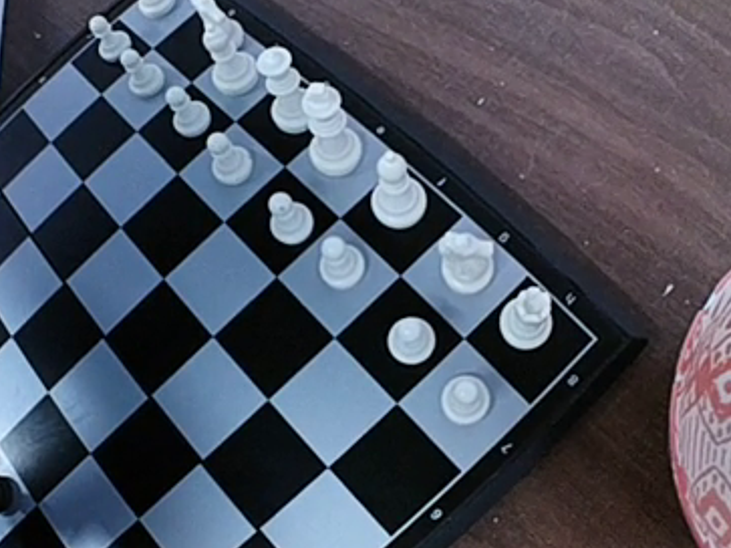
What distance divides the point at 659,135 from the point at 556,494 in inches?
5.85

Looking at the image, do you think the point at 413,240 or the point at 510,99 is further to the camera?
the point at 510,99

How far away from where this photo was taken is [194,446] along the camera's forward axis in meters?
0.230

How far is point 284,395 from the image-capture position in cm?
23.2

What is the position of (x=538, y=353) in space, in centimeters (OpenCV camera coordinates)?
(5.9, 2.6, 22.5)

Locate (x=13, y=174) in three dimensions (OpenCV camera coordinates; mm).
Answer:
(-159, -47, 280)

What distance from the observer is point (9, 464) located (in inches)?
9.28

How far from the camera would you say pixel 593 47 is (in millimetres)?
279

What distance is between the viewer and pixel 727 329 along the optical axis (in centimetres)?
21.1

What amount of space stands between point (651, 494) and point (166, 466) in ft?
0.570

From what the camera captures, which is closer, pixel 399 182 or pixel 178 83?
pixel 399 182

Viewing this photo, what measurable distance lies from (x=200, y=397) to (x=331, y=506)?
0.061m

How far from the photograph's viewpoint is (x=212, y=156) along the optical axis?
0.262 metres

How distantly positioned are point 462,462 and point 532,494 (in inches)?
1.27

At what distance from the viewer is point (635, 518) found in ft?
0.718

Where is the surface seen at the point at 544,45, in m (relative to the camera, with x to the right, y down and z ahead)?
(0.079, -0.100, 0.282)

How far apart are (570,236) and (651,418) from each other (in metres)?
0.074

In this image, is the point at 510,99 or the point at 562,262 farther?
the point at 510,99

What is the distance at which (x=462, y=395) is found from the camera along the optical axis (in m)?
0.219

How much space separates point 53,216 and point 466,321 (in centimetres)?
17.5

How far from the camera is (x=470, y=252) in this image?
21.5cm
